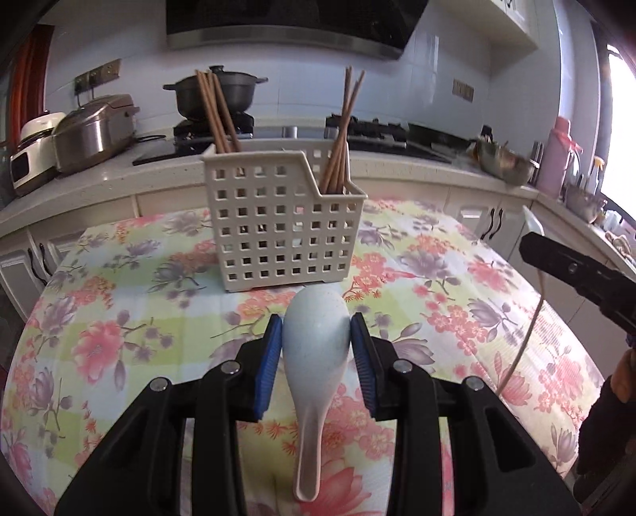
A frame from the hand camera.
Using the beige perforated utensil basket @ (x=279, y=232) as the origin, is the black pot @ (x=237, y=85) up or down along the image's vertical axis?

up

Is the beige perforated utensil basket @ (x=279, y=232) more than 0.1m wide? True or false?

true

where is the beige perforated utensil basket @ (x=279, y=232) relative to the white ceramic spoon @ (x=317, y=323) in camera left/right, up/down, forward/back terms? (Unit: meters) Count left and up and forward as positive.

[0.035, 0.056, 0.110]

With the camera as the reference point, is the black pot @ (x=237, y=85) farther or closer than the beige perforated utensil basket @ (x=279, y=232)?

farther

